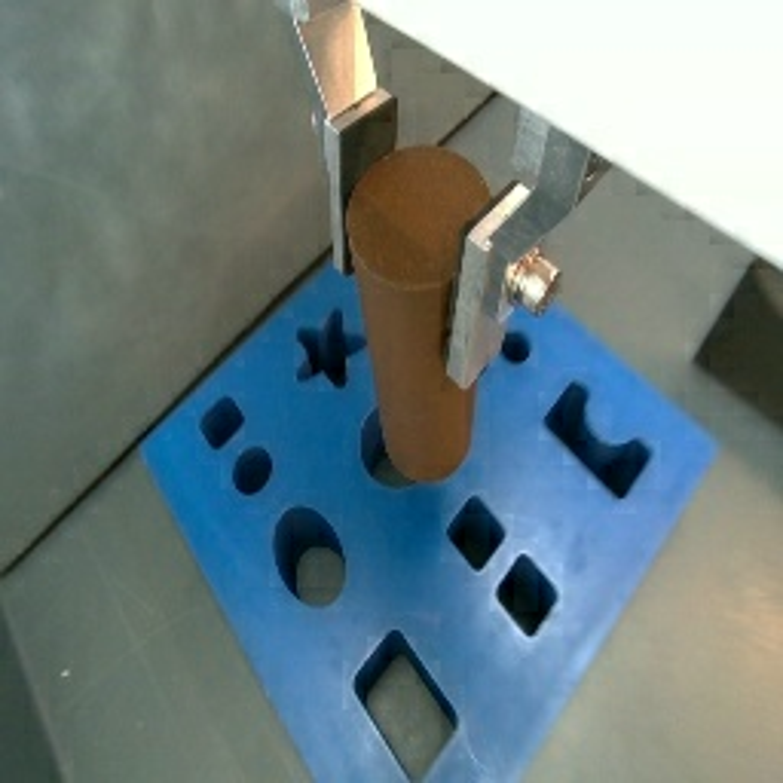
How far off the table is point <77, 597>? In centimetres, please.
0.0
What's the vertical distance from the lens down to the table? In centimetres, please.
28.8
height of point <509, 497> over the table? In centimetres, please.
5.1
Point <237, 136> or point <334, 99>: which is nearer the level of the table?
point <237, 136>
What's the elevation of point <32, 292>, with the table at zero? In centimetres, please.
8.0
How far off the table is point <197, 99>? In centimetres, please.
10.1
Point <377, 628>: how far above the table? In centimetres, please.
4.9
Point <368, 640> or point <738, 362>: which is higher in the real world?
point <368, 640>
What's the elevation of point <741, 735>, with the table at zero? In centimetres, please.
0.0
